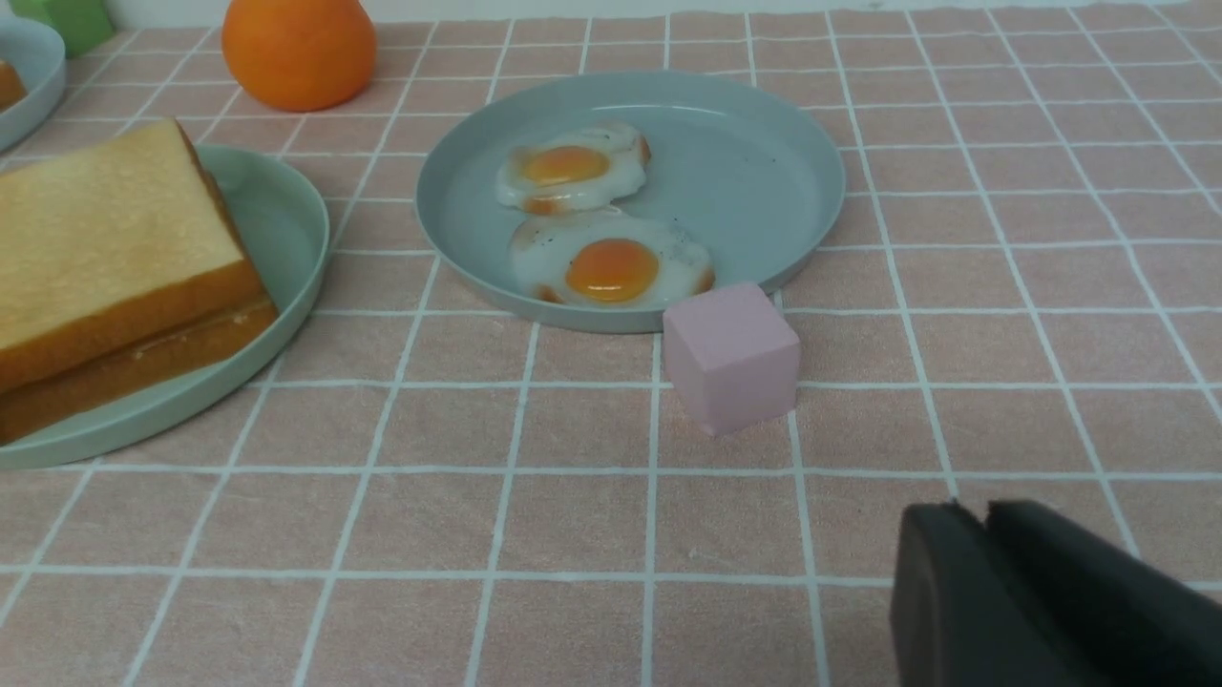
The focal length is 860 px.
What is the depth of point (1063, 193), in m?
0.387
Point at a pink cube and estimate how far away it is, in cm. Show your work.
Location: (729, 353)
Edges: (710, 291), (754, 423)
Span in pixels = sqrt((754 - 710)^2 + (423 - 291)^2) = 139 px
Actual span: about 4.8 cm
Distance from the camera = focal length * actual span / span in pixels = 860 * 4.8 / 139 = 29.7 cm
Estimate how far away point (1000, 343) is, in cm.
32.3
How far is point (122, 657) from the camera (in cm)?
24.8
